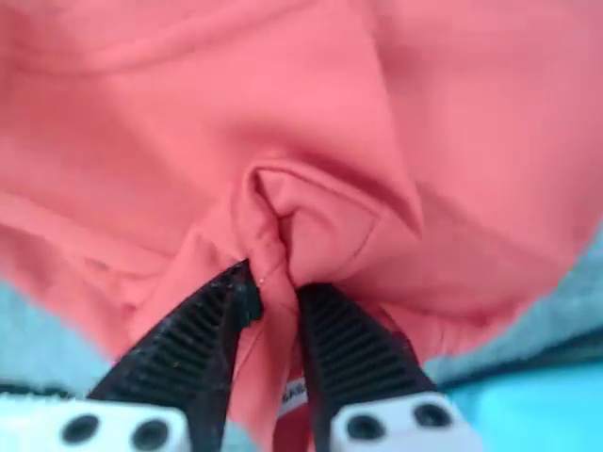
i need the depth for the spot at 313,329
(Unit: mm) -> 107
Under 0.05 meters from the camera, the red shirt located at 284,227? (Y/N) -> N
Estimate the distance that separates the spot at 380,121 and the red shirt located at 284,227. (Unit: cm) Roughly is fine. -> 4
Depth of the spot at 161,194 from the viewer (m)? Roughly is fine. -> 0.15
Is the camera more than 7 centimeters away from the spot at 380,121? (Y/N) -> Y
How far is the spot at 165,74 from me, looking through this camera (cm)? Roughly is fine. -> 13
